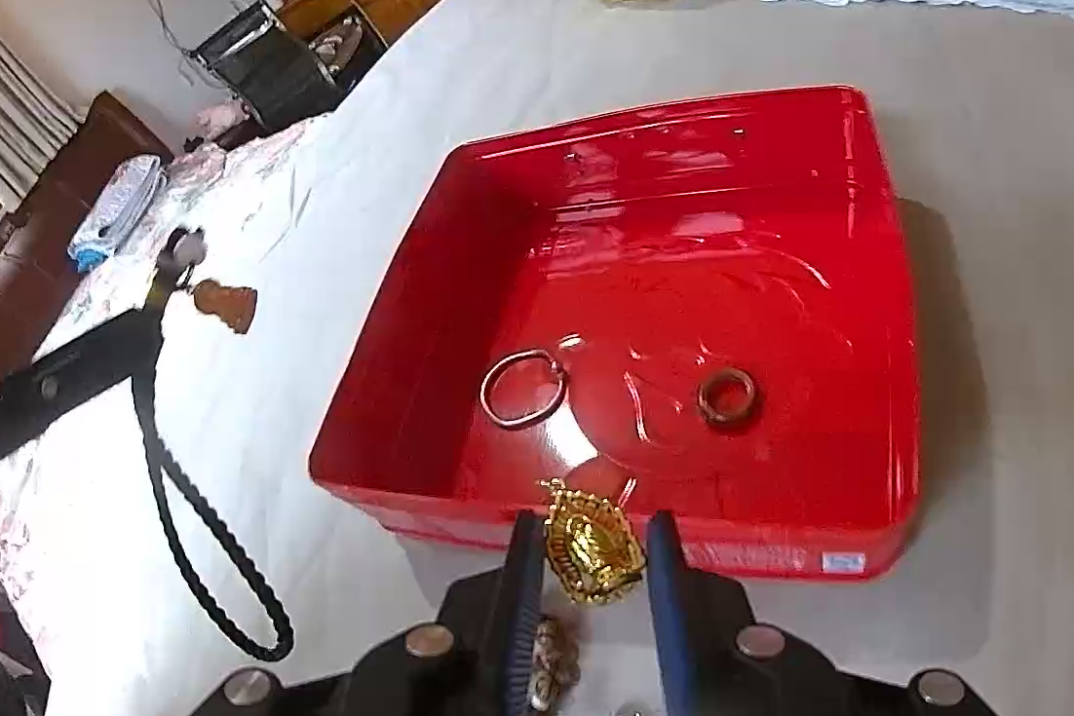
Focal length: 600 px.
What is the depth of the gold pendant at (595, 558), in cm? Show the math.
Actual size ~ 2.4 cm
Edge pixels: (589, 494), (600, 604)
Size in the image = sqrt((600 - 589)**2 + (604 - 494)**2) = 111 px
Distance = focal length * actual size / size in the image = 600 * 2.4 / 111 = 13.0 cm
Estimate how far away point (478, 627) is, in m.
0.085
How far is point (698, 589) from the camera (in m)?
0.098
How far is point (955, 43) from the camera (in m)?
0.360
